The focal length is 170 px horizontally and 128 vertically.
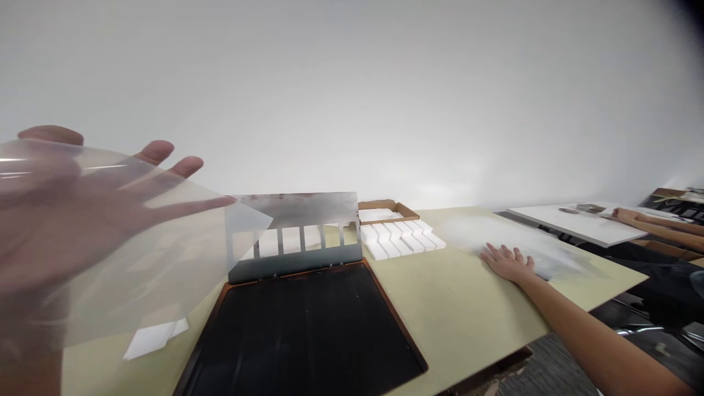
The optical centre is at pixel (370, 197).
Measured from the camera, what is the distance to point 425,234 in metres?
0.60

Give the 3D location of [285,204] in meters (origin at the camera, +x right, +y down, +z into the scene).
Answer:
(-0.196, 0.022, 0.401)

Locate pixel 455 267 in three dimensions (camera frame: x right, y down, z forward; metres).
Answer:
(0.234, 0.260, 0.482)

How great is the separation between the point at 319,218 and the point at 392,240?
0.27 metres

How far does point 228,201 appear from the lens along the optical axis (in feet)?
0.64

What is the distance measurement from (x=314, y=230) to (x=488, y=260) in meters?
0.53

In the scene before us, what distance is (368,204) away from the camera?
74.2cm

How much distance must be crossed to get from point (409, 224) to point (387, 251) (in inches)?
6.60

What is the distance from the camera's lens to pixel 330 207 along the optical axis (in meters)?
0.43

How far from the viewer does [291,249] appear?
0.40 m

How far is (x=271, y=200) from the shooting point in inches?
15.39

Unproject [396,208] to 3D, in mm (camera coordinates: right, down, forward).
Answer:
(120, 72, 810)

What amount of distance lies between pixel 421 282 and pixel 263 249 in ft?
1.25

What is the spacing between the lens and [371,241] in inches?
21.47

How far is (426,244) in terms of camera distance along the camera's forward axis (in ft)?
1.82

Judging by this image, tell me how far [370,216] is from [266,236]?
368 mm

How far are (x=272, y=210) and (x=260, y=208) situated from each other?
2.4 centimetres

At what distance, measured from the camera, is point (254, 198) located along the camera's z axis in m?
0.38
